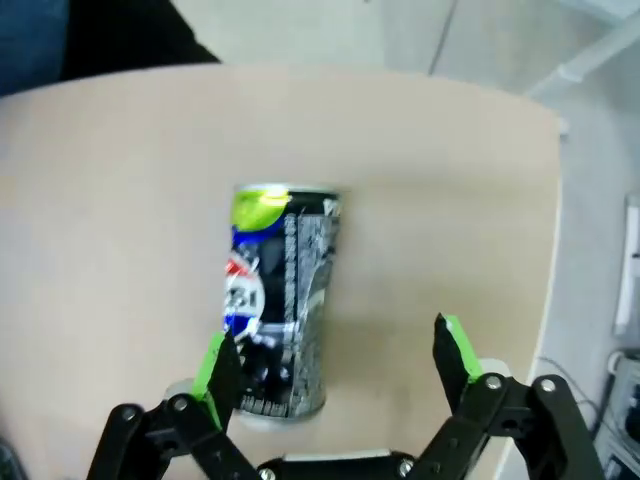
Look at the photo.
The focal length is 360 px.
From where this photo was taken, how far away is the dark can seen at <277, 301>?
16.1 cm.

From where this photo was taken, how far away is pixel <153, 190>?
21.2 cm.

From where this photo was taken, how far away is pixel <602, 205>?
96.3 cm.

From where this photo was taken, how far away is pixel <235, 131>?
20.6 cm.

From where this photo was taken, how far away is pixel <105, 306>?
21.7 cm.

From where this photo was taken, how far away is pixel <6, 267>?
22.8 cm.

